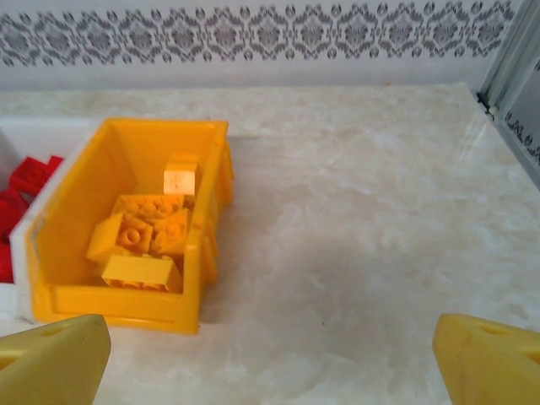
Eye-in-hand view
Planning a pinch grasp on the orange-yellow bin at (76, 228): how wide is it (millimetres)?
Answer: Something like 124 millimetres.
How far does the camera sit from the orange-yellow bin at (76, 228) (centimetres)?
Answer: Depth: 26.6 centimetres.
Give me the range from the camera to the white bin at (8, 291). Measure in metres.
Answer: About 0.235 metres.
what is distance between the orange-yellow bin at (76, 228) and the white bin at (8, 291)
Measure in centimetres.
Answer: Approximately 6.1 centimetres.
